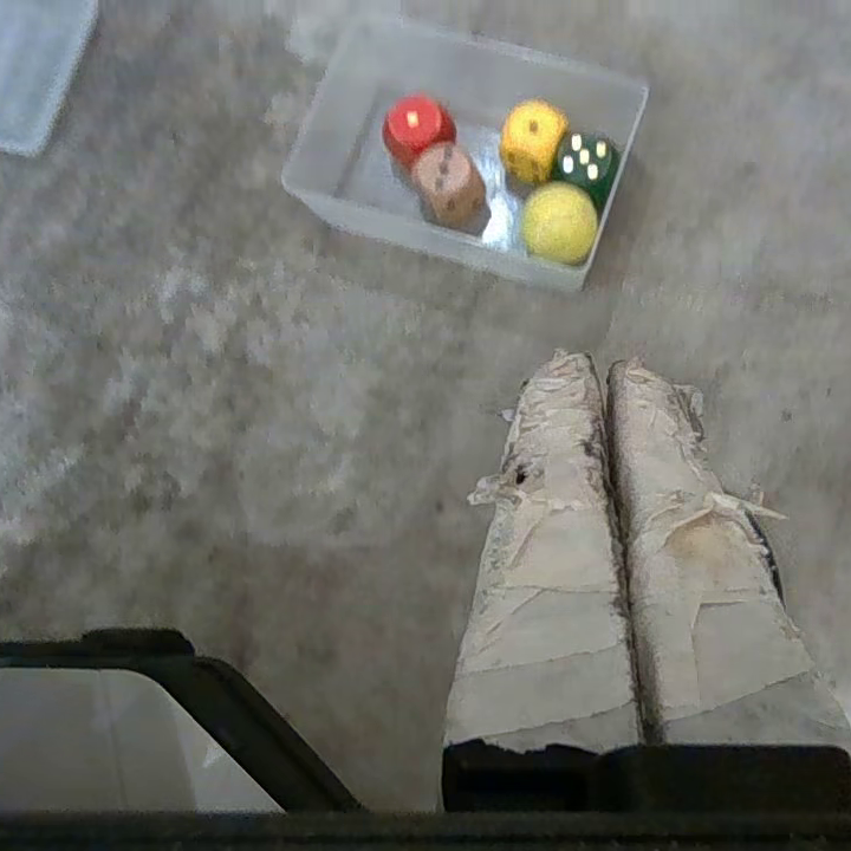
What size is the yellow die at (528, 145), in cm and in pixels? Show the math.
Actual size ≈ 6.7 cm
Edges: (516, 179), (545, 101)
Apparent size = √((545 − 516)² + (179 − 101)²) = 83 px
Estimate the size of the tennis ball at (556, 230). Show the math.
Actual size ≈ 6.3 cm
Edges: (551, 259), (567, 183)
Apparent size = √((567 − 551)² + (259 − 183)²) = 78 px
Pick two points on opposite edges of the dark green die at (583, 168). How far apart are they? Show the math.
Actual size ≈ 5.2 cm
Edges: (554, 159), (614, 179)
Apparent size = √((614 − 554)² + (179 − 159)²) = 63 px
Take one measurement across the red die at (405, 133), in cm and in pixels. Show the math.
Actual size ≈ 6.0 cm
Edges: (385, 146), (444, 109)
Apparent size = √((444 − 385)² + (146 − 109)²) = 70 px
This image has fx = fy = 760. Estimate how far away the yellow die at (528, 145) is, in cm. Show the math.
Distance from the camera = focal length × actual size / apparent size = 760 × 6.7 / 83 = 61.3 cm
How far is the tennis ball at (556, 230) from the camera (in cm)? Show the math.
Distance from the camera = focal length × actual size / apparent size = 760 × 6.3 / 78 = 61.4 cm
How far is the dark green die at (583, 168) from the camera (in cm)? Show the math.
Distance from the camera = focal length × actual size / apparent size = 760 × 5.2 / 63 = 62.7 cm
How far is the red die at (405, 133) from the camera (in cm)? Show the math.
Distance from the camera = focal length × actual size / apparent size = 760 × 6.0 / 70 = 65.1 cm
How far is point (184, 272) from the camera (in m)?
0.685
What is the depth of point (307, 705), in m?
0.607
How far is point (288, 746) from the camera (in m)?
0.420
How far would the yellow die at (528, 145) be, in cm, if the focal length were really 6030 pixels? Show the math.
Distance from the camera = focal length × actual size / apparent size = 6030 × 6.7 / 83 = 486.8 cm
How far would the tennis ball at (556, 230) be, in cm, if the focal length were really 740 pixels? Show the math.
Distance from the camera = focal length × actual size / apparent size = 740 × 6.3 / 78 = 59.8 cm
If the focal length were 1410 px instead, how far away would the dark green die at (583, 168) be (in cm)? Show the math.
Distance from the camera = focal length × actual size / apparent size = 1410 × 5.2 / 63 = 116.4 cm
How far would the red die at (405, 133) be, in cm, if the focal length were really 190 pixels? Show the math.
Distance from the camera = focal length × actual size / apparent size = 190 × 6.0 / 70 = 16.3 cm
